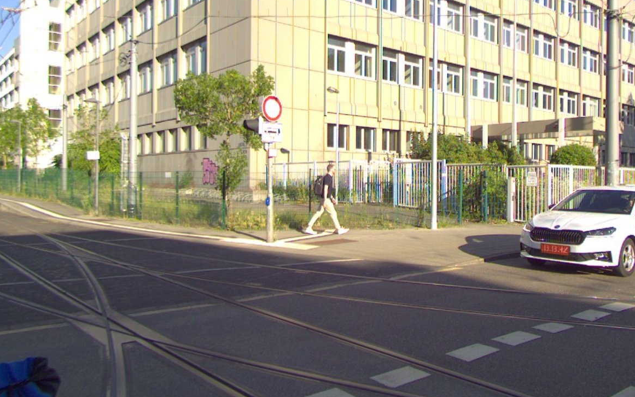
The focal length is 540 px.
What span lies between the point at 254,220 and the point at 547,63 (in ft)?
133

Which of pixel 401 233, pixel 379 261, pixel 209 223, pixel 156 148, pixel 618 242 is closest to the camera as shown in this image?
pixel 618 242

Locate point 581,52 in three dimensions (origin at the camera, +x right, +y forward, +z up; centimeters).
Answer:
(2629, 5259, 1403)

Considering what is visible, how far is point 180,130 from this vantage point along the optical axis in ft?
121

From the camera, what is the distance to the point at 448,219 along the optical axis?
16323 millimetres

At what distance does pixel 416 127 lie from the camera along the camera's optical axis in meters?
33.7

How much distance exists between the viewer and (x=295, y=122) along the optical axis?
103ft

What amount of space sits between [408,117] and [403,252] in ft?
90.9

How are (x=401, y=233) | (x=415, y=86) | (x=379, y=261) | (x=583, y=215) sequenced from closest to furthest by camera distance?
(x=583, y=215) → (x=379, y=261) → (x=401, y=233) → (x=415, y=86)

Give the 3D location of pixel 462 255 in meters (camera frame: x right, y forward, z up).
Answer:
(2.77, 10.27, -1.04)

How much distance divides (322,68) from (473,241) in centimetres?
2248

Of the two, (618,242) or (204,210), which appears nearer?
(618,242)

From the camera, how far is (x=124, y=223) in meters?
17.8

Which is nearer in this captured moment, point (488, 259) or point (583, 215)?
point (583, 215)

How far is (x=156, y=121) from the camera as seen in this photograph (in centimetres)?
3998

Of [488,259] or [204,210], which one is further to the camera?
[204,210]

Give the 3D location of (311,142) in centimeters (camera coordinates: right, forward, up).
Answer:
(-33, 3217, 319)

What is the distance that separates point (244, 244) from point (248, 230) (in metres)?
3.22

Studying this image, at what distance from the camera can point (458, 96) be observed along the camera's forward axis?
1602 inches

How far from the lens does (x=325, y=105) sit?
32.7 metres

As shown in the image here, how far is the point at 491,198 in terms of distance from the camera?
18.7 meters

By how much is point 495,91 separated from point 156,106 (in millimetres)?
26924

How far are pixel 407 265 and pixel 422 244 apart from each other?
2.66 meters
